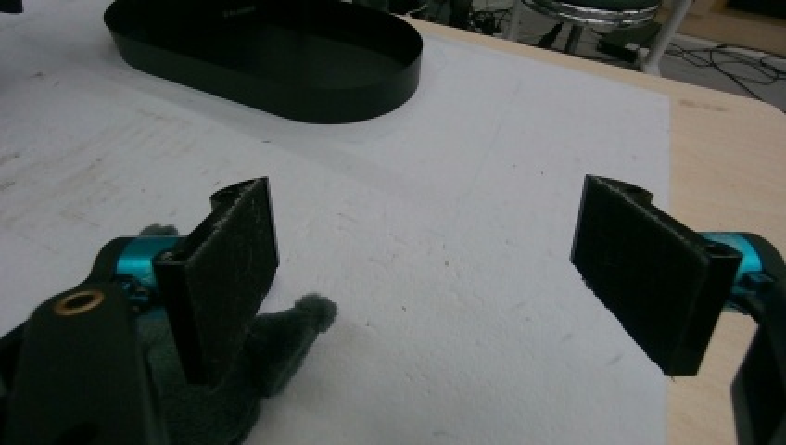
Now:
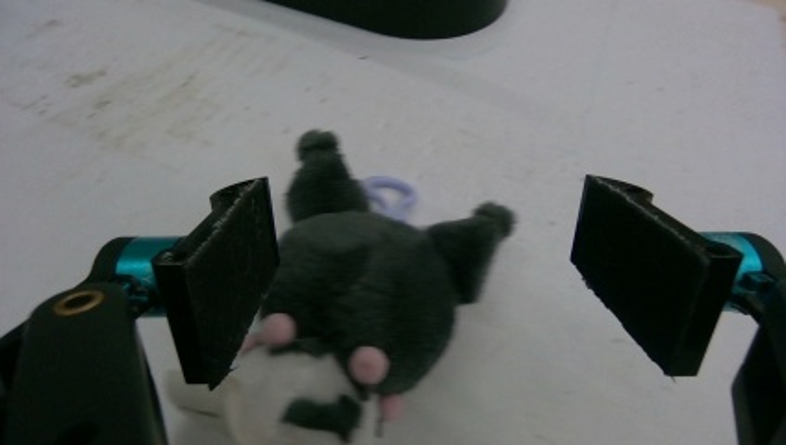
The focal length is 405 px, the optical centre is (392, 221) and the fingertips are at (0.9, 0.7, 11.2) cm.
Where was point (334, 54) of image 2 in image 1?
[240, 138]
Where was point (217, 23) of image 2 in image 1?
[141, 107]
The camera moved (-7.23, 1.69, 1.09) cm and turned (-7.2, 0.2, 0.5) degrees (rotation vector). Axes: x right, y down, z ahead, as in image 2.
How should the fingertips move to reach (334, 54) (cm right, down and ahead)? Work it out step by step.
In image 1: (240, 138)
Lens distortion: small
Without the rotation = (240, 138) rotated by (7.2, -0.2, -0.5) degrees = (232, 85)
Disparity in x = 232 - 334 = -102 px
Pixels from centre = 232 - 392 = -160 px
Depth = (focal length * move right - pixels from centre * move ahead) / disparity = (405 * (-7.23) - (-160) * 1.09) / (-102) = (-2928.15 - (-174.4)) / (-102) = -2753.75 / (-102) = 27.0 cm
Right of the camera = (x - centre x) * depth / focal length = (334 - 392) * 27.0 / 405 = -3.9 cm
Down from the camera = (y - centre y) * depth / focal length = (54 - 221) * 27.0 / 405 = -11.1 cm
Offset = (right, down, depth) - fingertips = (-3.9, -11.1, 27.0) - (0.9, 0.7, 11.2) = (-4.8, -11.8, 15.8) cm
Is that point where the fingertips would close? no
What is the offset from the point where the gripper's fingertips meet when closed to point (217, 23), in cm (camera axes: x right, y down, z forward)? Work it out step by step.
In image 1: (141, 107)
Lens distortion: small
Without the rotation = (141, 107) rotated by (7.2, -0.2, -0.5) degrees = (126, 52)
Disparity in x = 126 - 217 = -91 px
Pixels from centre = 126 - 392 = -266 px
Depth = (focal length * move right - pixels from centre * move ahead) / disparity = (405 * (-7.23) - (-266) * 1.09) / (-91) = (-2928.15 - (-289.94)) / (-91) = -2638.21 / (-91) = 29.0 cm
Right of the camera ~ -12.6 cm
Down from the camera ~ -14.4 cm
Offset = (right, down, depth) - fingertips = (-12.6, -14.4, 29.0) - (0.9, 0.7, 11.2) = (-13.5, -15.1, 17.8) cm
Is that point where the fingertips would close? no
